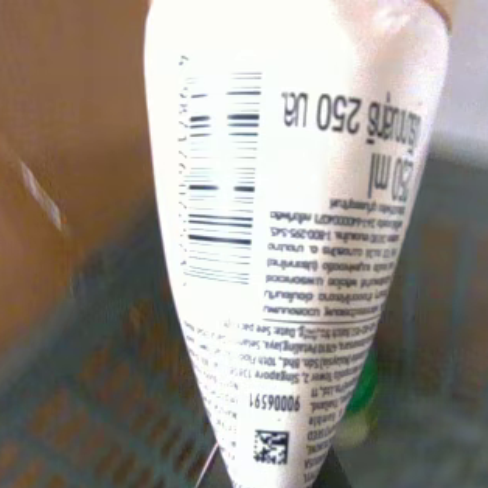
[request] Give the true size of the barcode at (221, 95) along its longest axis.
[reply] 2.7 cm
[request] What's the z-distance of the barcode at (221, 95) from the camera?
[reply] 6.5 cm
